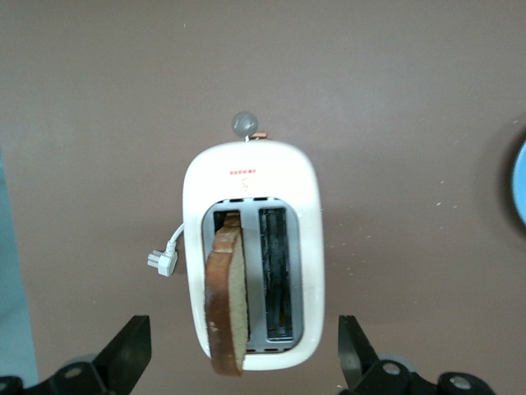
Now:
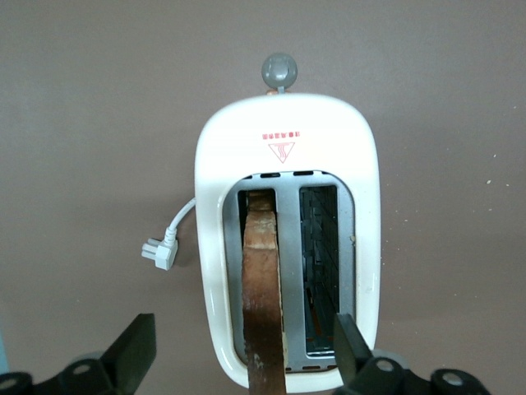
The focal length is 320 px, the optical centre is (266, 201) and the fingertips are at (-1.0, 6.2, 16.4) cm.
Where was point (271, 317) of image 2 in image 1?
[222, 297]
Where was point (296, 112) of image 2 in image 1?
[254, 155]
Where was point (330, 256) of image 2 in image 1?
[285, 262]
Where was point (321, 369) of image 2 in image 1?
[279, 351]
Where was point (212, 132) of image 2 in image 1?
[194, 169]
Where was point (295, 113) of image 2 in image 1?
[253, 156]
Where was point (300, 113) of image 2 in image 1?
[257, 155]
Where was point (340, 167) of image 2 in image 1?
[287, 194]
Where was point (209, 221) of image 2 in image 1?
[192, 234]
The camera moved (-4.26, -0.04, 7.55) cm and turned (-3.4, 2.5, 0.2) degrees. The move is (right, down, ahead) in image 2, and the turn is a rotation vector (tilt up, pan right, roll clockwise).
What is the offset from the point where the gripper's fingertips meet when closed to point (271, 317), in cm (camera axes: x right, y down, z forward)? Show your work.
In image 1: (222, 297)
Lens distortion: small
Corrected for the turn = (222, 297) rotated by (3.4, -2.5, -0.2) degrees = (209, 277)
Shift in x = 209 - 271 = -62 px
Pixels from centre = 209 - 266 = -57 px
Depth = (focal length × move right - pixels from centre × move ahead) / shift = (320 × (-4.26) - (-57) × 7.55) / (-62) = (-1363.2 - (-430.35)) / (-62) = -932.85 / (-62) = 15.0 cm
Right of the camera = (x - centre x) × depth / focal length = (271 - 266) × 15.0 / 320 = 0.2 cm
Down from the camera = (y - centre y) × depth / focal length = (317 - 201) × 15.0 / 320 = 5.4 cm
Offset = (right, down, depth) - fingertips = (0.2, 5.4, 15.0) - (-1.0, 6.2, 16.4) = (1.2, -0.8, -1.4) cm
If I closed now, would that point be between the fingertips? yes
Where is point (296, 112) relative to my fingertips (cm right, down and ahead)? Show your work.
In image 1: (254, 155)
Lens distortion: small
Corrected for the turn = (254, 155) rotated by (3.4, -2.5, -0.2) degrees = (240, 135)
Shift in x = 240 - 296 = -56 px
Pixels from centre = 240 - 266 = -26 px
Depth = (focal length × move right - pixels from centre × move ahead) / shift = (320 × (-4.26) - (-26) × 7.55) / (-56) = (-1363.2 - (-196.3)) / (-56) = -1166.9 / (-56) = 20.8 cm
Right of the camera = (x - centre x) × depth / focal length = (296 - 266) × 20.8 / 320 = 1.9 cm
Down from the camera = (y - centre y) × depth / focal length = (112 - 201) × 20.8 / 320 = -5.8 cm
Offset = (right, down, depth) - fingertips = (1.9, -5.8, 20.8) - (-1.0, 6.2, 16.4) = (2.9, -12.0, 4.4) cm
If I closed now, would that point be between the fingertips? no
